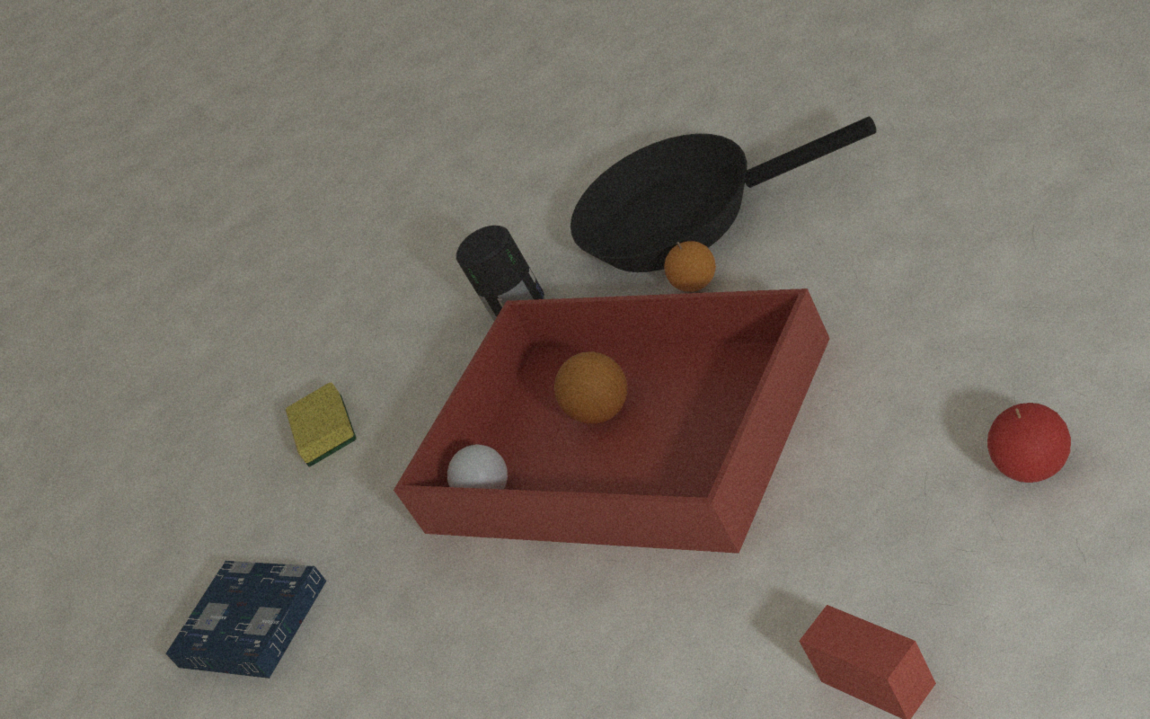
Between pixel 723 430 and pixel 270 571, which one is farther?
pixel 270 571

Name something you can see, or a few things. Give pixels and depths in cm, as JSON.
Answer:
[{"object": "box", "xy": [246, 618], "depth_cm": 180.4}, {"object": "pan", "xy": [680, 194], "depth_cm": 209.6}]

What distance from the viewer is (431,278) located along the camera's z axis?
221.3cm

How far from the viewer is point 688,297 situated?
71.17 inches

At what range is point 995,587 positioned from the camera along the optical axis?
1437 millimetres

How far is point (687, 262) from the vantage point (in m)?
1.901

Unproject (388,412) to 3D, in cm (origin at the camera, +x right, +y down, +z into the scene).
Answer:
(-23.2, 6.7, 202.6)

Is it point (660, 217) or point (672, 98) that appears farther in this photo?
point (672, 98)

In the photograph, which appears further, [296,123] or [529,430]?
[296,123]

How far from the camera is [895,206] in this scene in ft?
6.216

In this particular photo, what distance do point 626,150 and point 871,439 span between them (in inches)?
29.26

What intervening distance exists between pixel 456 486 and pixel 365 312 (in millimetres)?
512

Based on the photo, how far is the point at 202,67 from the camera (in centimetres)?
312.1

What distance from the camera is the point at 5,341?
262.6 centimetres

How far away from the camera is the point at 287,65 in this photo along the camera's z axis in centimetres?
295.7

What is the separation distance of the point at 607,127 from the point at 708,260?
1.525 ft

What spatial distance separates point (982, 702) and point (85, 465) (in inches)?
53.31

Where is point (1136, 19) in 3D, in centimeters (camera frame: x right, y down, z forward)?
(67.7, -41.0, 196.0)
